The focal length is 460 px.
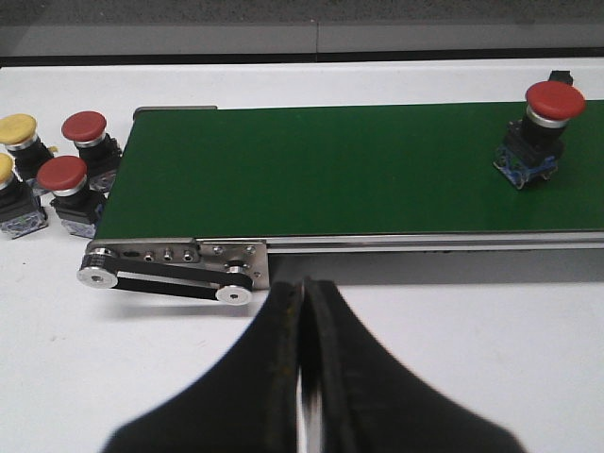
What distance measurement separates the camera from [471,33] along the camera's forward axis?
580mm

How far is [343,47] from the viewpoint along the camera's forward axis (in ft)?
1.971

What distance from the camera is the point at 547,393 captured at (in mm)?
336

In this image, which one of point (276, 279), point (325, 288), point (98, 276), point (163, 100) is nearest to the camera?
point (325, 288)

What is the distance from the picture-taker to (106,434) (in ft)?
1.059

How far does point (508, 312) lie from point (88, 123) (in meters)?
0.396

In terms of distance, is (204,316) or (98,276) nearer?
(98,276)

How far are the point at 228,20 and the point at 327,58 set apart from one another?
0.443 feet

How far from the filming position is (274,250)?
0.353 meters

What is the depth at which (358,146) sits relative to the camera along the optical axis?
1.322 feet

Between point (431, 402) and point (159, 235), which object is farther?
point (159, 235)

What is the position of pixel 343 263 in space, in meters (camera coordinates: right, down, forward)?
(0.037, 0.052, 0.411)

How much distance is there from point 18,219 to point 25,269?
0.150ft

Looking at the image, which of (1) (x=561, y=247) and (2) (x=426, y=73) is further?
(2) (x=426, y=73)

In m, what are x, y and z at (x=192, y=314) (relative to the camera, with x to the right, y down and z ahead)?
(-0.090, 0.090, 0.381)

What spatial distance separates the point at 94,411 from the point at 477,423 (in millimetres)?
340

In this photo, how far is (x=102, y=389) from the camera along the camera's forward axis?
0.342 meters

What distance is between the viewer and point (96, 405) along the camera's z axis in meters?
0.334

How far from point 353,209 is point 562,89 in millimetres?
169

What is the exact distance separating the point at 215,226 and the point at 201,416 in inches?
11.51

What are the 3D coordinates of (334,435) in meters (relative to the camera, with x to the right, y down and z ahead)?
(0.004, 0.033, 0.066)

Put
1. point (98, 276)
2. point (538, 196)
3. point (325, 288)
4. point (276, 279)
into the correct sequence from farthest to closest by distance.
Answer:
point (276, 279) → point (538, 196) → point (98, 276) → point (325, 288)

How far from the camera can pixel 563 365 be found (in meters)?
0.348
